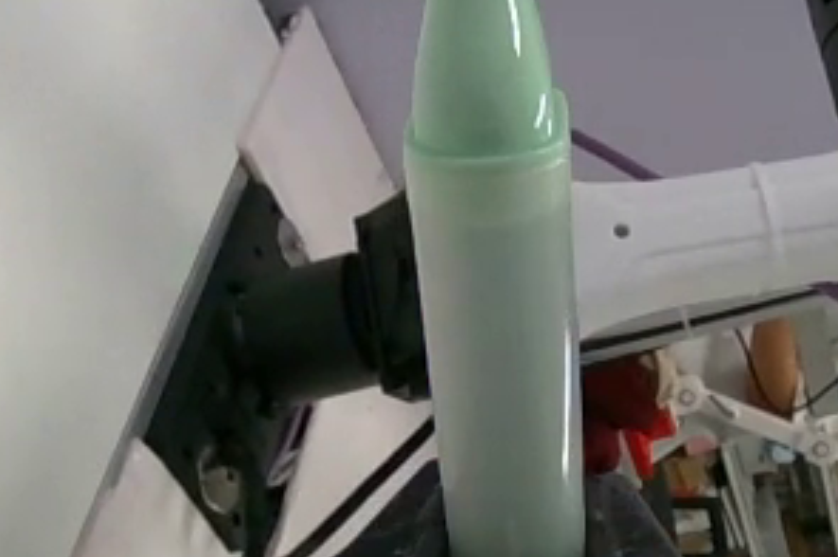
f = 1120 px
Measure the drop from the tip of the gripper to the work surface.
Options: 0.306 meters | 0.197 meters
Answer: 0.197 meters
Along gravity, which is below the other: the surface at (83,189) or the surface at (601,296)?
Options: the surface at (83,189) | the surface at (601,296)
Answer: the surface at (83,189)
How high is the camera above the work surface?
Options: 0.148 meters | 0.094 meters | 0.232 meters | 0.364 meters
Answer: 0.232 meters
